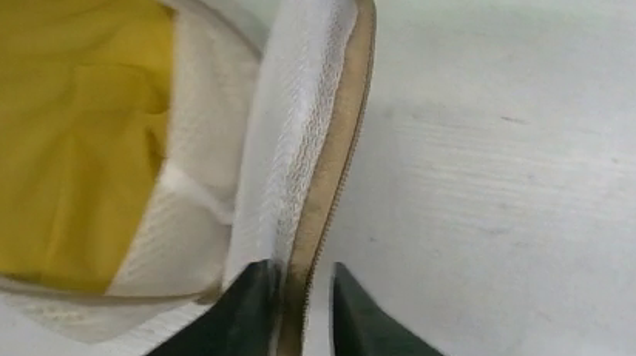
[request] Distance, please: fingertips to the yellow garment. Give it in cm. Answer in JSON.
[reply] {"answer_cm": 16.0}
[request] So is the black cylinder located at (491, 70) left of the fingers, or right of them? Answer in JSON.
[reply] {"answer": null}
